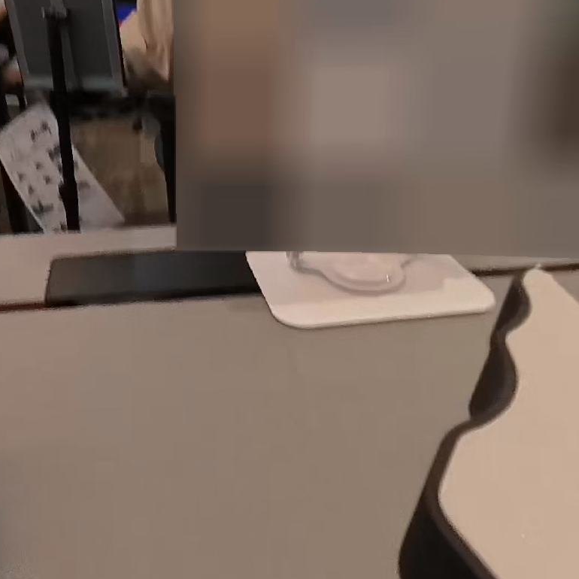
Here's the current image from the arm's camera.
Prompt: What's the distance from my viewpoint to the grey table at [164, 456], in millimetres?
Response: The grey table at [164, 456] sits about 428 millimetres away.

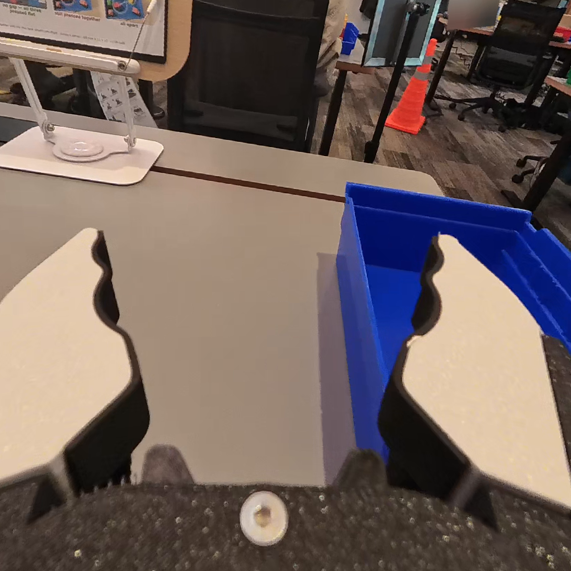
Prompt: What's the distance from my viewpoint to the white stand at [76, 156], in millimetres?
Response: The white stand at [76, 156] sits about 557 millimetres away.

